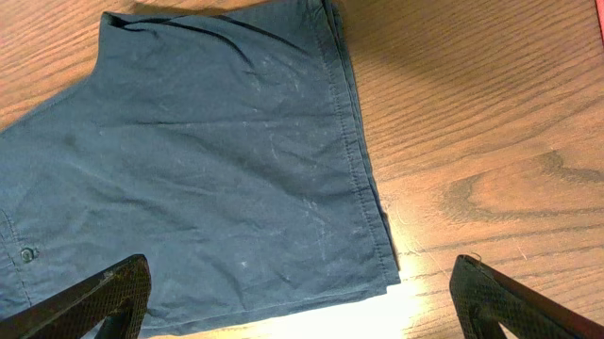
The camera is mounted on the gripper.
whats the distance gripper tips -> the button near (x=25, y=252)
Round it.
The gap is 43 cm.
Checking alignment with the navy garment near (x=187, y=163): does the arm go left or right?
Left, judging by the image.
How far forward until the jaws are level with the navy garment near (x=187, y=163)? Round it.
21 cm.
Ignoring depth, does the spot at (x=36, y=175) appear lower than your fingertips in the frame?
No.
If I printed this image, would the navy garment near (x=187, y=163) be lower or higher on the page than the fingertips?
The navy garment near (x=187, y=163) is higher in the image.
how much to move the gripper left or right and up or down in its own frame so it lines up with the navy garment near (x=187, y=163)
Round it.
You'd move 11 cm to the left and 5 cm down.
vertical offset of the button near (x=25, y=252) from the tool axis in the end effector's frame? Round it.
The up/down move of the end effector in its own frame that lines it up with the button near (x=25, y=252) is 17 cm down.
